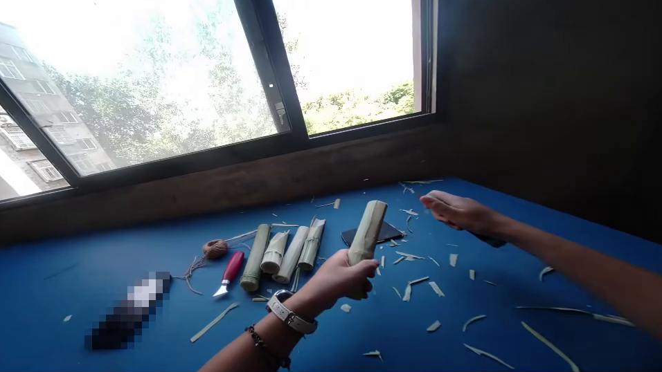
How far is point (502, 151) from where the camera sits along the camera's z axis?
2.728ft

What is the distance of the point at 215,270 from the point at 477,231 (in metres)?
0.482

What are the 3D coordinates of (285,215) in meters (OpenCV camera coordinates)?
(-0.147, 0.125, 0.679)

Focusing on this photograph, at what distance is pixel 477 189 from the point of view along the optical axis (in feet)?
2.525

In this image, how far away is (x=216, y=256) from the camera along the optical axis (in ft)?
1.566

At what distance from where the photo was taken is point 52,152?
1.946 feet

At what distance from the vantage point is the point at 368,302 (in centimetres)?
34.6

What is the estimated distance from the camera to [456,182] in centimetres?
80.7

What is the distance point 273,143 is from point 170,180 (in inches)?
18.02

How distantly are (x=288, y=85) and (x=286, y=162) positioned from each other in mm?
308

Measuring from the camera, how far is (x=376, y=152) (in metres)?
0.797

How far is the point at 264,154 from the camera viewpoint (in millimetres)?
734

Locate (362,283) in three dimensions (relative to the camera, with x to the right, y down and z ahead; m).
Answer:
(0.034, 0.156, 0.276)

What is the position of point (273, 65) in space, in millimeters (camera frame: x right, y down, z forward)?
(-170, -471, 630)

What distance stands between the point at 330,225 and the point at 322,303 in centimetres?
34.3

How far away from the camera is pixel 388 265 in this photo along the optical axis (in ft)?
1.402

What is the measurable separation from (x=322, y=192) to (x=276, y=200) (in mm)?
179
